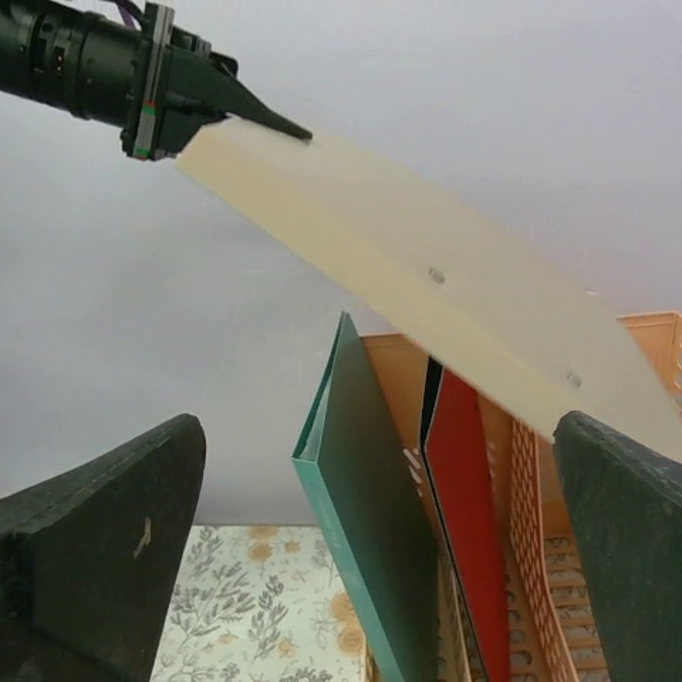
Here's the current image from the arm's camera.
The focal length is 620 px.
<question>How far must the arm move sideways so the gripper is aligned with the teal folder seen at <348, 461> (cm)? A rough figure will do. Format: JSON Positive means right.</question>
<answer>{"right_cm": -2}</answer>
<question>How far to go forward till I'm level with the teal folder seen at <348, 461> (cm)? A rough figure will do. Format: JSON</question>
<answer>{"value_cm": 14}</answer>
